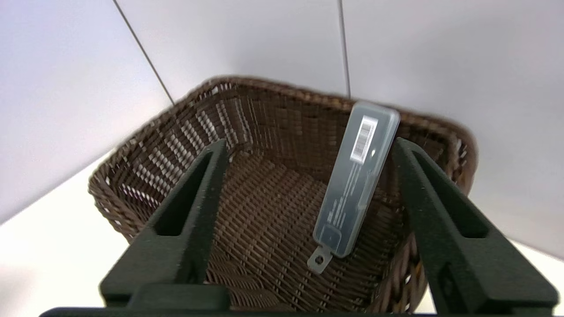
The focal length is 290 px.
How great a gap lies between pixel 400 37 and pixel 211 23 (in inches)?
8.74

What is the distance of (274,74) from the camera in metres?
0.315

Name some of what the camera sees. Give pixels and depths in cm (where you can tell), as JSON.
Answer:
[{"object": "basket", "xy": [264, 219], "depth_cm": 32.2}, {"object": "clear plastic case", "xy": [357, 180]}]

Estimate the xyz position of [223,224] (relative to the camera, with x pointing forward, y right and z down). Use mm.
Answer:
(327, -70, 71)

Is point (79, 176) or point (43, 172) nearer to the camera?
point (43, 172)

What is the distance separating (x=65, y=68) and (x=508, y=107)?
54.0cm

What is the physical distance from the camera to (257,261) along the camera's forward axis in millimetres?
286

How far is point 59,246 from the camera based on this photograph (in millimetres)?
375

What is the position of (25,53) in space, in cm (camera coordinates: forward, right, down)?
(38.6, -35.0, -14.7)

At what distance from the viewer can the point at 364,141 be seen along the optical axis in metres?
0.222

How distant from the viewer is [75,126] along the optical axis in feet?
1.507

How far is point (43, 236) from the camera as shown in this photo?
15.59 inches

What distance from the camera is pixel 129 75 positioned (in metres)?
0.494

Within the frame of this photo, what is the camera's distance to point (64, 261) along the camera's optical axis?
0.354 meters

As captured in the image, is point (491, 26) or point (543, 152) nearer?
point (491, 26)

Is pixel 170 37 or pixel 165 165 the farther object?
pixel 170 37

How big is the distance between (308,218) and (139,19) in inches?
15.24

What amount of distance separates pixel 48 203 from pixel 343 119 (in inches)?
18.97
